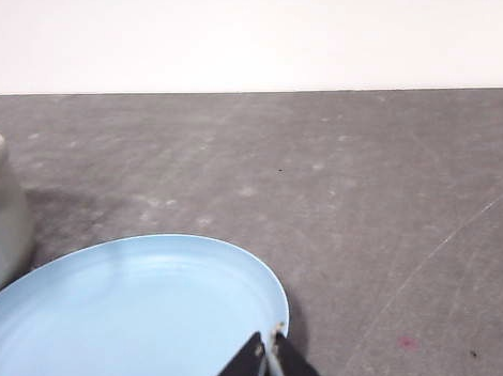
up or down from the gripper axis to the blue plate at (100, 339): down
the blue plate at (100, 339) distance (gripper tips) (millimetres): 210
